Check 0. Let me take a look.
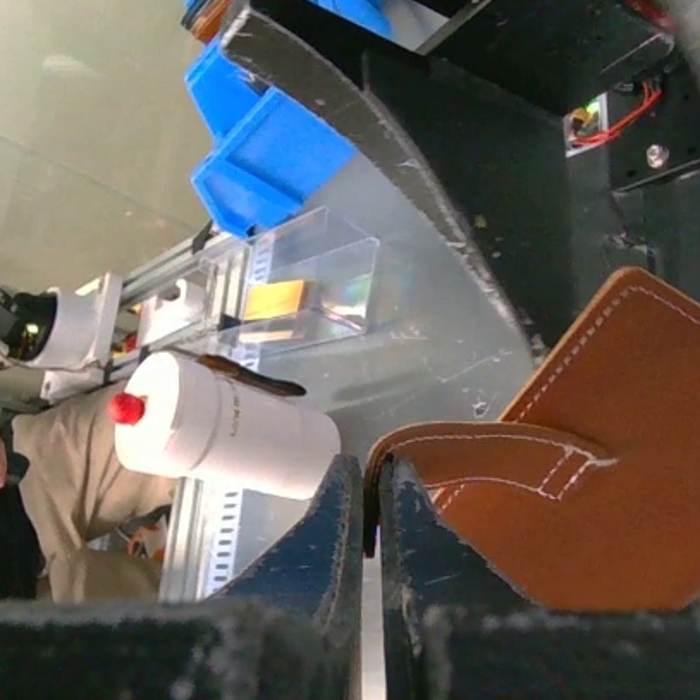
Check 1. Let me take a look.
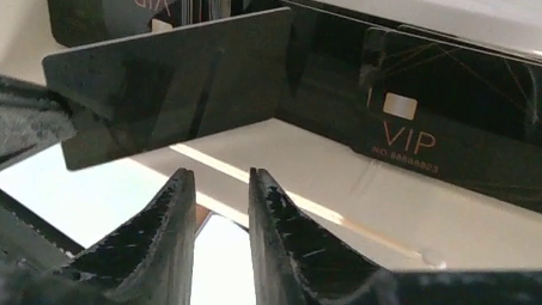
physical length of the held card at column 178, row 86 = 7.9 cm.
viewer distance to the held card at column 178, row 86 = 18.4 cm.
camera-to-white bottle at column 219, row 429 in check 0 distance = 52.8 cm.
